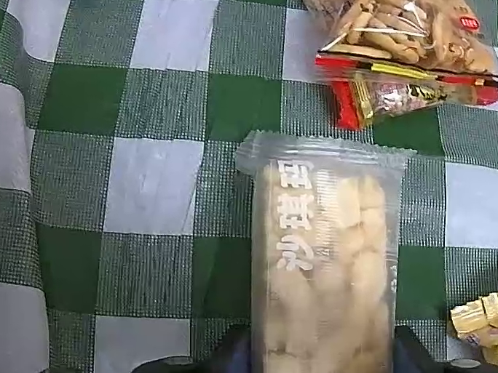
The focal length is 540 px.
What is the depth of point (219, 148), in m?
0.181
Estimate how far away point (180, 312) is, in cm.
16.7
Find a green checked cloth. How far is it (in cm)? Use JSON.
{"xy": [65, 216], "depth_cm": 16.3}
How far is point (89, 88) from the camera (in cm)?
17.3
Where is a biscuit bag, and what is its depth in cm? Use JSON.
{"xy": [324, 196], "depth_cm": 15.4}
